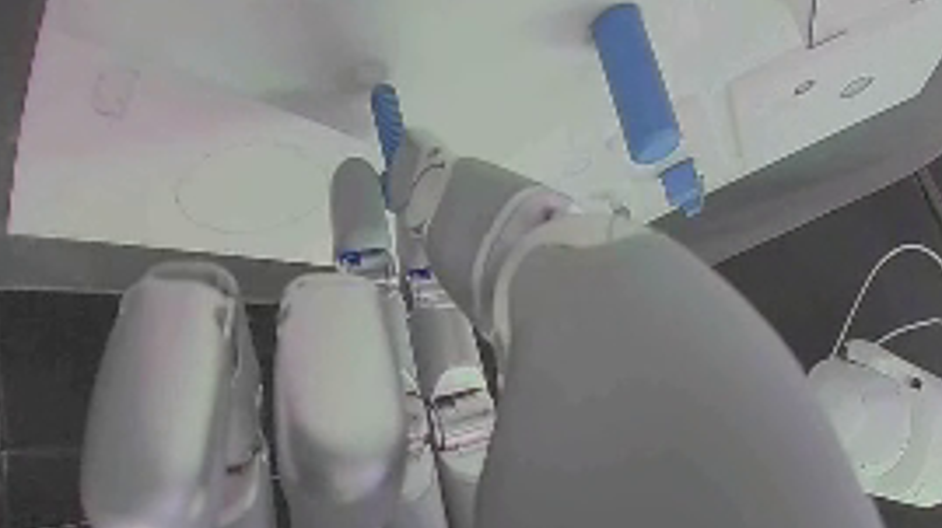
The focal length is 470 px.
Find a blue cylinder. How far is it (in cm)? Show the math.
Pixel: (621, 36)
Edges: (613, 10), (660, 160)
Size in pixels = √((660 - 613)² + (160 - 10)²) = 157 px
Real size ≈ 4.1 cm
Depth = focal length × real size / size in pixels = 470 × 4.1 / 157 = 12.3 cm
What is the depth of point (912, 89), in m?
0.28
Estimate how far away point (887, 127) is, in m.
0.36
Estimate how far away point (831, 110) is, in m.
0.27
